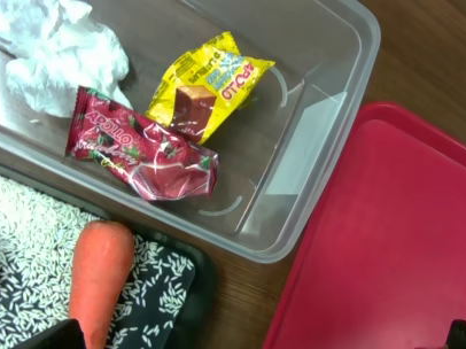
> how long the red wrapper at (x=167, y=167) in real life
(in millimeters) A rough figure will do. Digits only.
105
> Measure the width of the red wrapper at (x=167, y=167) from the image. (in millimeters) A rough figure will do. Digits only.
48
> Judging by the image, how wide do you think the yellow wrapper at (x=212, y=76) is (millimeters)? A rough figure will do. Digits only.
54
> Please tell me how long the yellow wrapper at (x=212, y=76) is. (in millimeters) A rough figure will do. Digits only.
83
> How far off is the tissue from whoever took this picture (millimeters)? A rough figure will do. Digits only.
245
